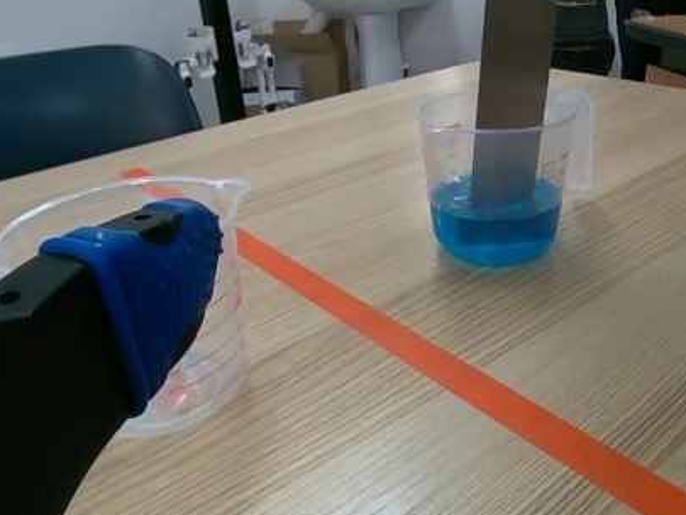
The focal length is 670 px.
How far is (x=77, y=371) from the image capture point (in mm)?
85

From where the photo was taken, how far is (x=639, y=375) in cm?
28.2

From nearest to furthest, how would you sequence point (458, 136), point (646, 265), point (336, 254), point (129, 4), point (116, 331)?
1. point (116, 331)
2. point (458, 136)
3. point (646, 265)
4. point (336, 254)
5. point (129, 4)

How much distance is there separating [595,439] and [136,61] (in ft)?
2.163

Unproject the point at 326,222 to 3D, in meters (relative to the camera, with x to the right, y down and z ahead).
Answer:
(-0.011, -0.024, 0.461)

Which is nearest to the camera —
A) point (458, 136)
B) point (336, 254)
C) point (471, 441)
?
point (471, 441)

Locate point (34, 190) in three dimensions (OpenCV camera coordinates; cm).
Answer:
(-25.2, -5.5, 56.9)

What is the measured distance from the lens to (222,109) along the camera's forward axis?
1.958 metres

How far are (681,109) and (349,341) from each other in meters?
0.495

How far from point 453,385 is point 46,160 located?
1.909 ft

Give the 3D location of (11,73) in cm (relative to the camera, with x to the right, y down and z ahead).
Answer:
(-34.1, -19.0, 71.3)

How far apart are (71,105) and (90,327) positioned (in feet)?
2.311

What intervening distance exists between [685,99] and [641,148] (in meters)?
0.179

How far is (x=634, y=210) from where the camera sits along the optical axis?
435mm

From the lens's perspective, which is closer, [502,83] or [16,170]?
[502,83]

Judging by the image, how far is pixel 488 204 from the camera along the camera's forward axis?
35.7 cm

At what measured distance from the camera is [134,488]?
0.256 metres

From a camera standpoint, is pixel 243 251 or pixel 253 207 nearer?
pixel 243 251

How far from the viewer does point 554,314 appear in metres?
0.332

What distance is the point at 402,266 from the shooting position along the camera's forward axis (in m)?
0.394

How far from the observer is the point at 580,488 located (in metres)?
0.231

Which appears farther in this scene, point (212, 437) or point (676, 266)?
point (676, 266)
